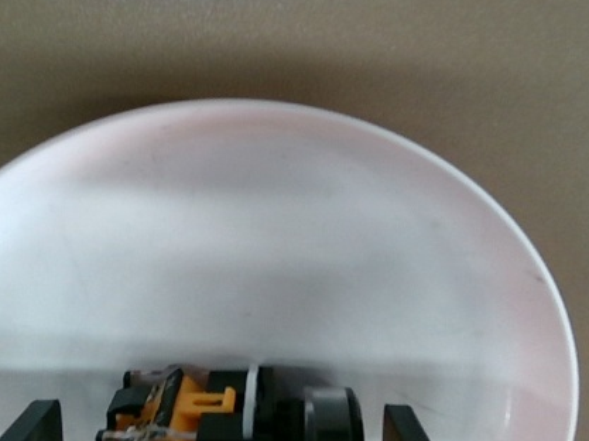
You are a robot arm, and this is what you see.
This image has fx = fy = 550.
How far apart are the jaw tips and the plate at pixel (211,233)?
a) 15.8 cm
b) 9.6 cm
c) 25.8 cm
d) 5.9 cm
d

